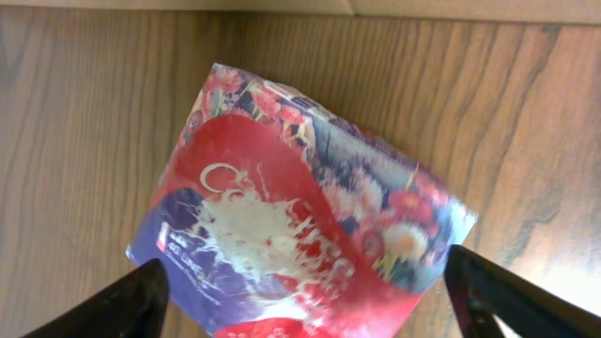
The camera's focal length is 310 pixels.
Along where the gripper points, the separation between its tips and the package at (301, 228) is 30 millimeters.
